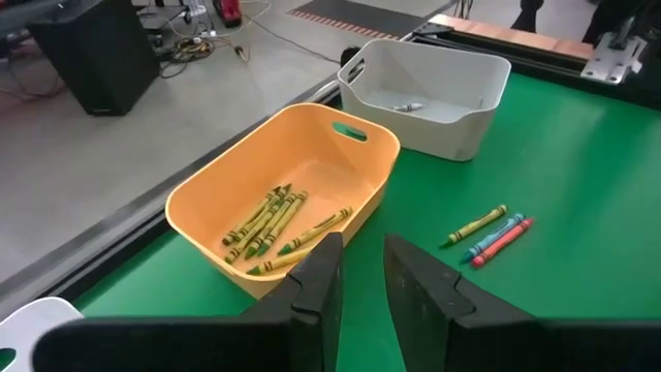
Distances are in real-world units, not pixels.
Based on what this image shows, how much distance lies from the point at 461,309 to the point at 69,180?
2.160 meters

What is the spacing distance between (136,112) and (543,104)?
228.6cm

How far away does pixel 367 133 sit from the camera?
14.20 inches

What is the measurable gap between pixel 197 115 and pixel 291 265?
197.0 cm

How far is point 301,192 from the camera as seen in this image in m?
0.389

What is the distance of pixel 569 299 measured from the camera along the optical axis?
29.0cm

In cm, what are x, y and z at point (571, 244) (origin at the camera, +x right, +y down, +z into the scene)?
(23.6, 5.5, 32.8)

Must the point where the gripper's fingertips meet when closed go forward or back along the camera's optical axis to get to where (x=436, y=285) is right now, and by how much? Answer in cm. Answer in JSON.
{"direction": "back", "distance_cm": 4.0}

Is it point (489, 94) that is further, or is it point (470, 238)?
point (489, 94)

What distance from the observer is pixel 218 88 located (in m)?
2.265

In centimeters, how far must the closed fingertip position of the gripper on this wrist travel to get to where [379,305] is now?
20.9

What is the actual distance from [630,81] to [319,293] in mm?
631

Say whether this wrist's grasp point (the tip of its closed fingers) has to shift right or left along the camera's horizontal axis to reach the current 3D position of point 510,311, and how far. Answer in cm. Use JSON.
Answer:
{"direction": "right", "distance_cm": 2.2}

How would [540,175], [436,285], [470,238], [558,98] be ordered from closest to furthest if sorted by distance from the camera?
[436,285]
[470,238]
[540,175]
[558,98]

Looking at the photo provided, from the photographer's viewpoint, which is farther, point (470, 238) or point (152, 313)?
point (470, 238)

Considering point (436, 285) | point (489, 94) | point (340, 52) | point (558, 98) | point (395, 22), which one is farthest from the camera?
point (395, 22)

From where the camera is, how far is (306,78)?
227.6 cm

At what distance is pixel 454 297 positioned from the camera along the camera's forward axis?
6.5cm

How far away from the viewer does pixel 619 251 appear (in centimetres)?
32.0

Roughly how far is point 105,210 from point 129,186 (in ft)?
0.521

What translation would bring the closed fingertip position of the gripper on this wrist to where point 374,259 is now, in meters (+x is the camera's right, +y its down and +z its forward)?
(0.030, 0.051, 0.220)

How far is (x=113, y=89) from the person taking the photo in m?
1.978

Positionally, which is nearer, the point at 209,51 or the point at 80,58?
the point at 80,58

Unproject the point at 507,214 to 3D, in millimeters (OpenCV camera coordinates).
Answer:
(187, 27, 357)

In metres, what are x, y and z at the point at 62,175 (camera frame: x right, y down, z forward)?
(-1.427, -0.073, 1.743)

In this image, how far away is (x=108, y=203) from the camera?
158.2 cm

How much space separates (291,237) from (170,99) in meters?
2.206
